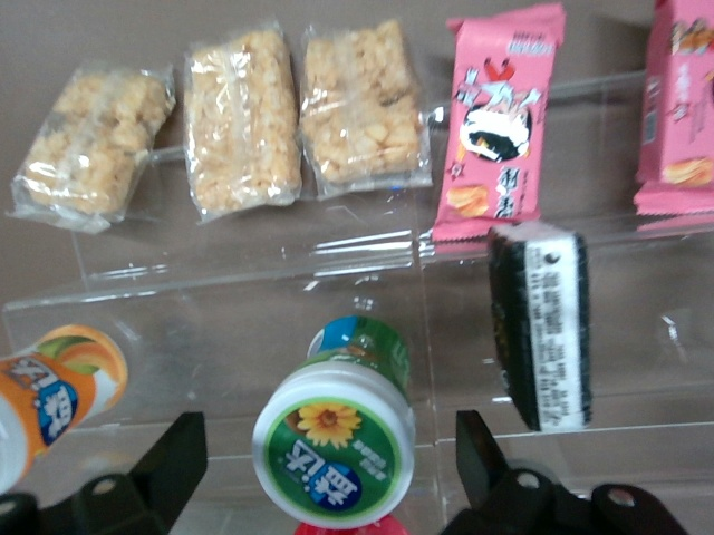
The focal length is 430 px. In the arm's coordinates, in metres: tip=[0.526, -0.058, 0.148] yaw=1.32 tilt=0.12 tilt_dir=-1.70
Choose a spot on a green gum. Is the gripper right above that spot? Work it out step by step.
Green gum: at (335, 437)
Going straight down, the gripper lands at: (335, 415)
Error right in the image ~ 0.003 m
Error up in the image ~ 0.001 m
Image right, in the arm's axes = (cos(yaw), sin(yaw)) = (cos(1.32), sin(1.32)) = (0.248, 0.969)
Image up, in the arm's axes = (-sin(yaw), cos(yaw)) = (-0.969, 0.248)
Move = error right * image right + error up * image up = 0.003 * (0.248, 0.969) + 0.001 * (-0.969, 0.248) = (0.000, 0.003) m
New position = tip + move = (0.526, -0.058) + (0.000, 0.003) = (0.526, -0.055) m
Length of the move = sqrt(0.000**2 + 0.003**2) = 0.003 m
Lined up (within 0.02 m)? 0.003 < 0.02, so yes
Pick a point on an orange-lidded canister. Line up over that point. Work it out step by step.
Orange-lidded canister: at (50, 390)
Going straight down, the gripper lands at: (335, 415)
Error right in the image ~ -0.129 m
Error up in the image ~ -0.001 m
Image right, in the arm's axes = (cos(yaw), sin(yaw)) = (cos(1.32), sin(1.32)) = (0.248, 0.969)
Image up, in the arm's axes = (-sin(yaw), cos(yaw)) = (-0.969, 0.248)
Move = error right * image right + error up * image up = -0.129 * (0.248, 0.969) + (-0.001) * (-0.969, 0.248) = (-0.031, -0.125) m
New position = tip + move = (0.526, -0.058) + (-0.031, -0.125) = (0.495, -0.183) m
Length of the move = sqrt((-0.031)**2 + (-0.125)**2) = 0.129 m
Lined up to begin with (within 0.02 m)? 0.129 >= 0.02, so no
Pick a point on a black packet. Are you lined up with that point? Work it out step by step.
Black packet: at (540, 323)
Going straight down, the gripper lands at: (335, 415)
Error right in the image ~ 0.074 m
Error up in the image ~ 0.031 m
Image right, in the arm's axes = (cos(yaw), sin(yaw)) = (cos(1.32), sin(1.32)) = (0.248, 0.969)
Image up, in the arm's axes = (-sin(yaw), cos(yaw)) = (-0.969, 0.248)
Move = error right * image right + error up * image up = 0.074 * (0.248, 0.969) + 0.031 * (-0.969, 0.248) = (-0.012, 0.079) m
New position = tip + move = (0.526, -0.058) + (-0.012, 0.079) = (0.514, 0.021) m
Length of the move = sqrt((-0.012)**2 + 0.079**2) = 0.080 m
Lined up (within 0.02 m)? 0.080 >= 0.02, so no
